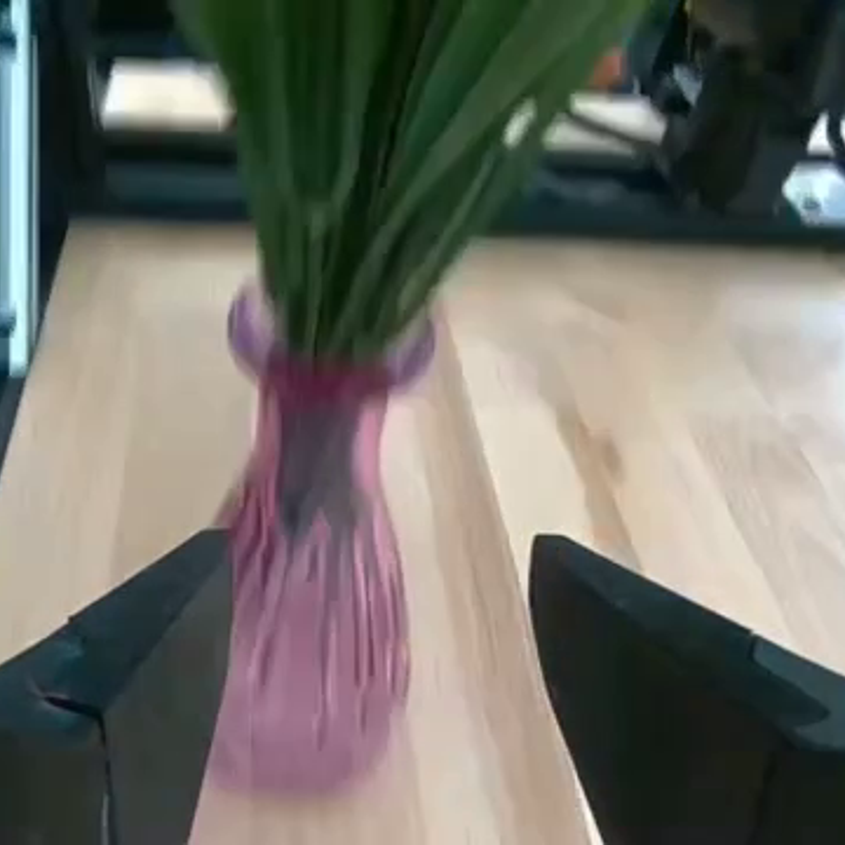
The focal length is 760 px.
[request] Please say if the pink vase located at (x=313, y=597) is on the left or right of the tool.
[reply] left
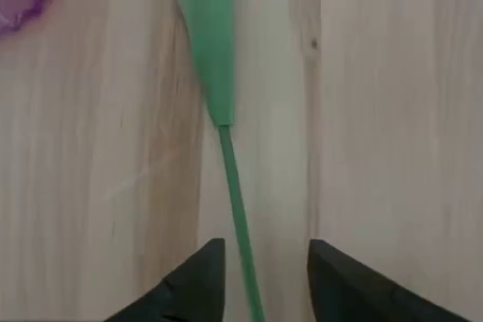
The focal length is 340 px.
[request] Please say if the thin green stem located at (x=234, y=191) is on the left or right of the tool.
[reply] left
